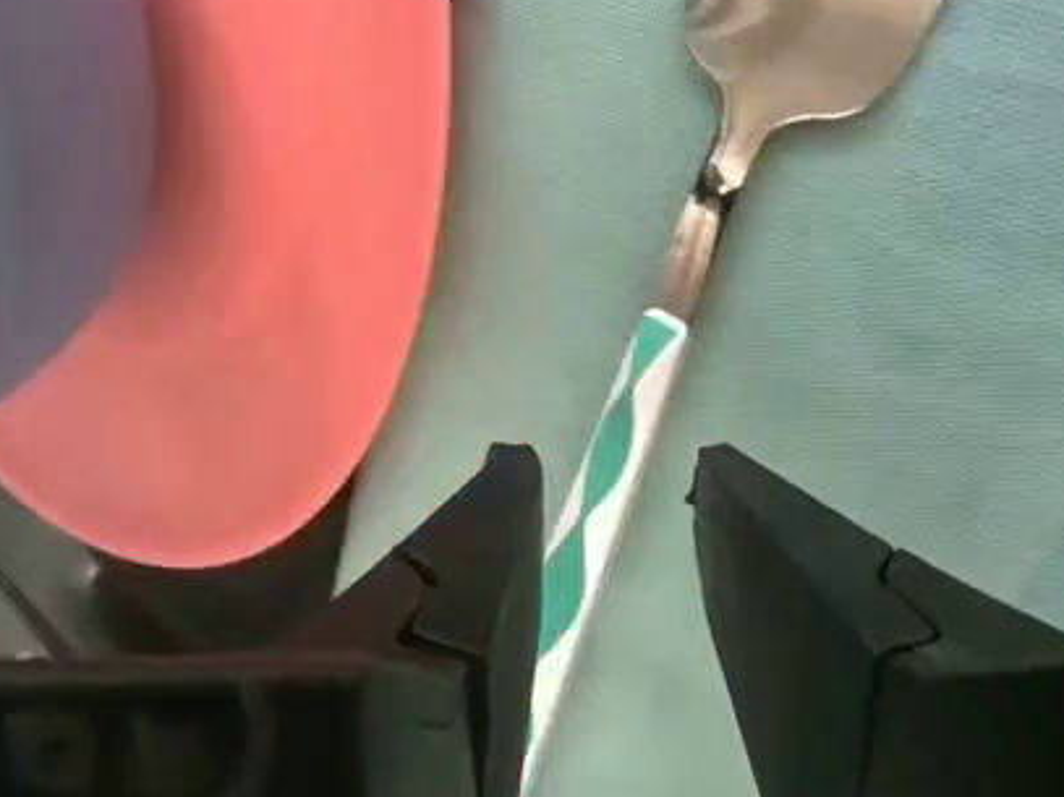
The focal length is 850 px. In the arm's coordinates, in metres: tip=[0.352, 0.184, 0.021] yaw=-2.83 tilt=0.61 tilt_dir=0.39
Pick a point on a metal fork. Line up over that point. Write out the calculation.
Metal fork: at (801, 19)
Going straight down, the gripper lands at: (680, 451)
Error right in the picture ≈ 0.009 m
Error up in the picture ≈ 0.056 m
Picture right, in the arm's axes = (cos(yaw), sin(yaw)) = (cos(-2.83), sin(-2.83)) = (-0.952, -0.307)
Picture up, in the arm's axes = (-sin(yaw), cos(yaw)) = (0.307, -0.952)
Move = error right × picture right + error up × picture up = 0.009 × (-0.952, -0.307) + 0.056 × (0.307, -0.952) = (0.009, -0.056) m
New position = tip + move = (0.352, 0.184) + (0.009, -0.056) = (0.361, 0.128) m
Distance to move = √(0.009² + (-0.056)²) = 0.057 m
Lined up already (within 0.02 m)? 0.057 ≥ 0.02, so no
